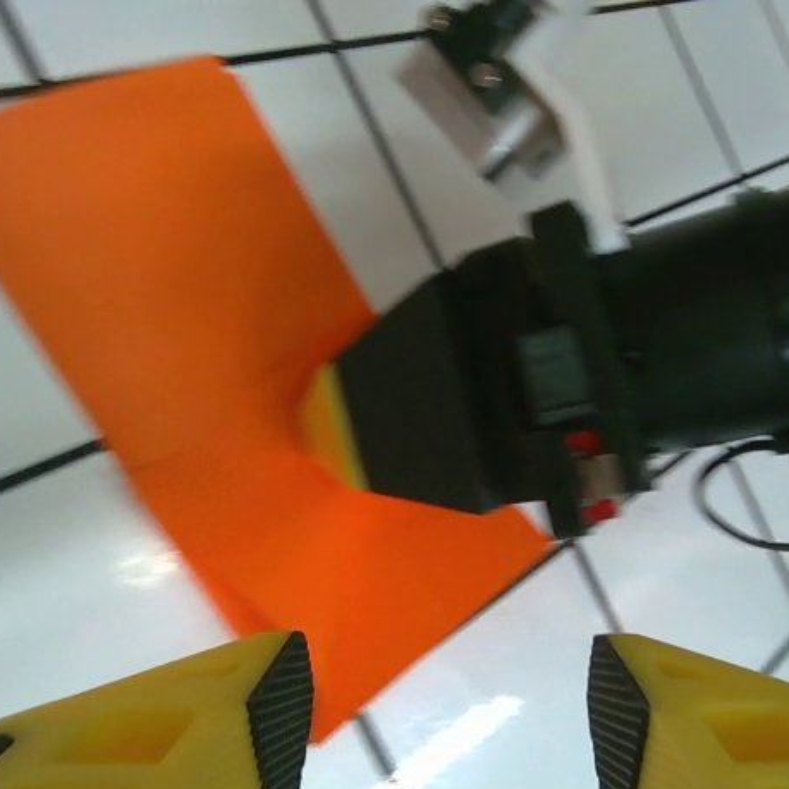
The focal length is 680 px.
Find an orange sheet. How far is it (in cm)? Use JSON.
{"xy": [140, 215], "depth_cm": 19.9}
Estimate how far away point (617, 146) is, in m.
0.31
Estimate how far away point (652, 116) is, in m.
0.33
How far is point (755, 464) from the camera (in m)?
0.31
